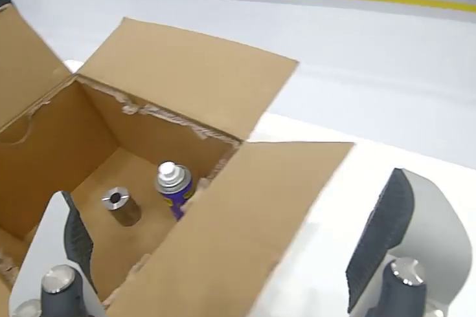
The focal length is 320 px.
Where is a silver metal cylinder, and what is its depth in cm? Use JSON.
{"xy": [116, 201], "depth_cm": 44.4}
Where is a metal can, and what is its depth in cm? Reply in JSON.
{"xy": [173, 182], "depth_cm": 37.1}
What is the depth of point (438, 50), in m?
1.580
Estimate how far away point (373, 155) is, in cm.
47.2
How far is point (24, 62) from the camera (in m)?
0.427
